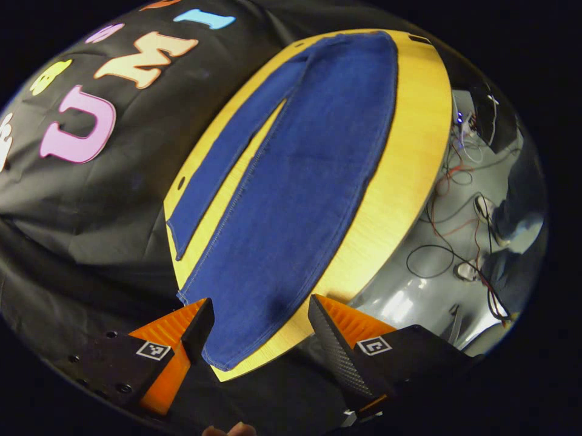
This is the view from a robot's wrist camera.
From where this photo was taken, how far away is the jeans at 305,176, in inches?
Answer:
The depth is 9 inches.
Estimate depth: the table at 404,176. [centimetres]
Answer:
16 centimetres from the camera.
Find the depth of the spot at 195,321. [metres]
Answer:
About 0.09 metres from the camera.
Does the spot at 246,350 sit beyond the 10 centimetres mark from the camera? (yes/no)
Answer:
Yes
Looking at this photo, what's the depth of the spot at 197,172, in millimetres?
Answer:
Looks like 517 millimetres.
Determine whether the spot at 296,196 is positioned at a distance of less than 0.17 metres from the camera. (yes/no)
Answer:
No
